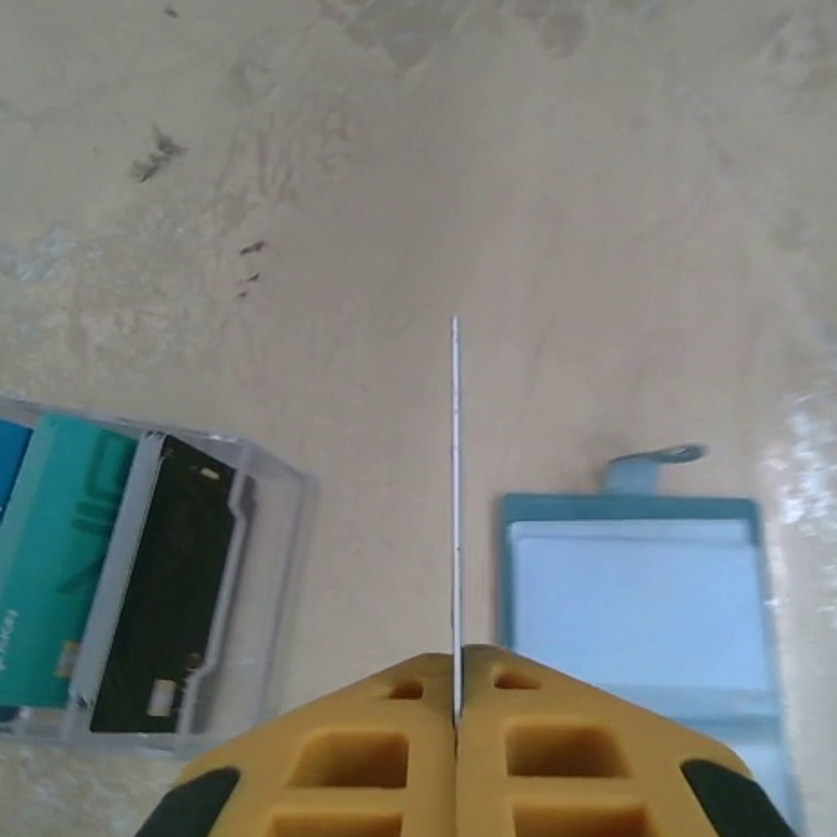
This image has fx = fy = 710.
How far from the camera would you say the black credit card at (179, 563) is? ~235 mm
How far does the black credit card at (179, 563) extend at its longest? ~91 mm
